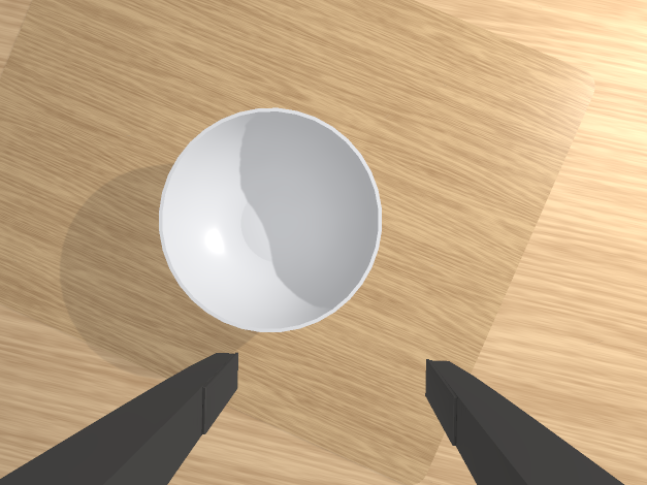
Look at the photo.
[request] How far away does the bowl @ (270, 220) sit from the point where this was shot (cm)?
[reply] 36.5 cm
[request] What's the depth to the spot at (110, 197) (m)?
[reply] 0.375 m
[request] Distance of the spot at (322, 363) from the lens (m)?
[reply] 0.368 m
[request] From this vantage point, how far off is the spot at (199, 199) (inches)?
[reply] 13.5 in
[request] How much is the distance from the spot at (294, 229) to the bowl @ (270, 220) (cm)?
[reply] 2.5 cm
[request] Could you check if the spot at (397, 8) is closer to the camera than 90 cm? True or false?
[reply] true
